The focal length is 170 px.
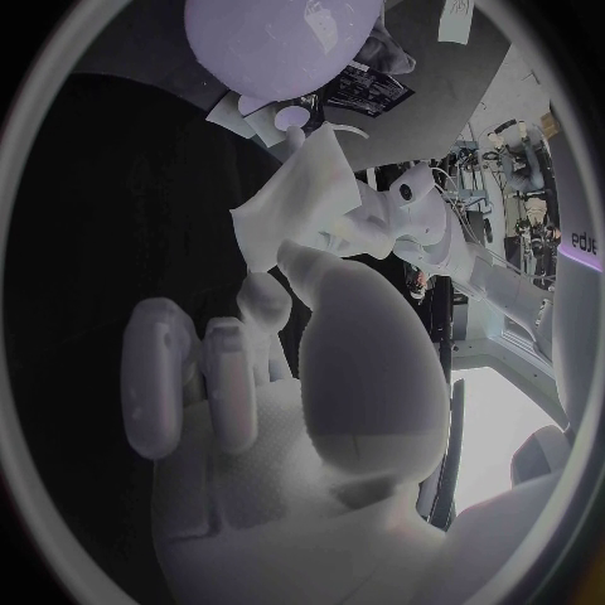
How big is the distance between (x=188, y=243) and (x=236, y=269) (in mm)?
238

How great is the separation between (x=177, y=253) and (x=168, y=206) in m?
0.133

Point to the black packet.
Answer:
(366, 86)

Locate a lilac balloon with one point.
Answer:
[282,43]

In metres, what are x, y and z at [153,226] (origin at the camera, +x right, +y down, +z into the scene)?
(-0.439, -0.184, 0.383)

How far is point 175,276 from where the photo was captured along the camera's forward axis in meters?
0.464

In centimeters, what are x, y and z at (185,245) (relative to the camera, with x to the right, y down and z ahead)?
(-38.2, -15.5, 49.2)

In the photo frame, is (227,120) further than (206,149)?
No

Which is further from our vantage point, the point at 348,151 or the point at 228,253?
the point at 228,253

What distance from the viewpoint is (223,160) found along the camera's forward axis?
612 mm

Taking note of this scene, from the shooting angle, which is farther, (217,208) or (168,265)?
(217,208)

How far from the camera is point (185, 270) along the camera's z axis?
49.7cm

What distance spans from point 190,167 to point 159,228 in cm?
23.2

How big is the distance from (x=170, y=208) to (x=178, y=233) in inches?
2.90

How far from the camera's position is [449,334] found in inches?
20.13

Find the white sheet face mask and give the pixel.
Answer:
(303, 189)

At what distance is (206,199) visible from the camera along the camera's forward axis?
0.553 metres

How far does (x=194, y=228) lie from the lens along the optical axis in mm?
521

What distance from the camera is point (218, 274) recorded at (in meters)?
0.625

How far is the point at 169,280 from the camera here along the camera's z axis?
1.460ft
